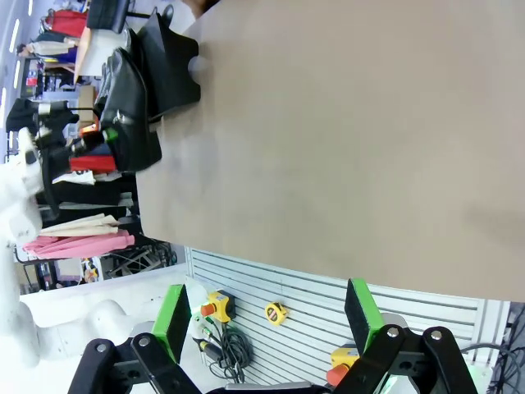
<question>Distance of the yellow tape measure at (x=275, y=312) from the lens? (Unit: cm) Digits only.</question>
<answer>74.4</answer>
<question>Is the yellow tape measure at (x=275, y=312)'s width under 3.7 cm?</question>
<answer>no</answer>
